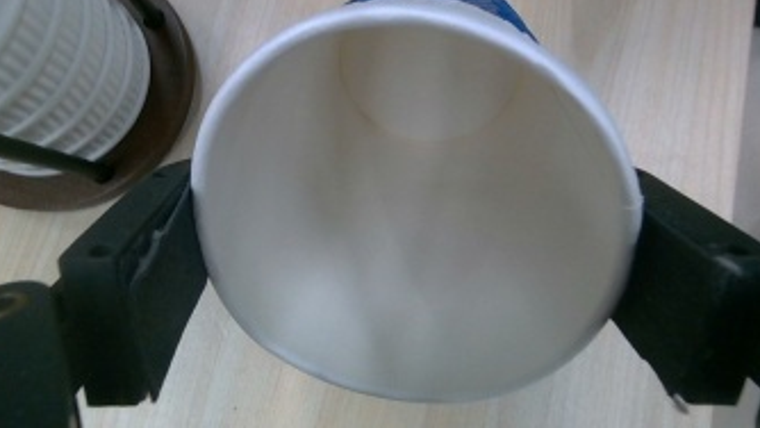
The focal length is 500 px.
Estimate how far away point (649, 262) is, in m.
0.07
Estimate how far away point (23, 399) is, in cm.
4.8
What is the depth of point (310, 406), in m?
0.18
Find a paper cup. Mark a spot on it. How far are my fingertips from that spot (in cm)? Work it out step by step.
Where the fingertips would meet: pixel (386, 187), depth ≈ 11.4 cm
Paper cup: pixel (415, 187), depth ≈ 13.0 cm
Forward = object depth − fingertip depth = 13.0 − 11.4 = 1.6 cm
Right of the fingertips ≈ 0.9 cm
Down from the fingertips ≈ 0.1 cm
Total distance = √(forward² + right² + down²) = √(1.6² + 0.9² + 0.1²) = 1.8 cm
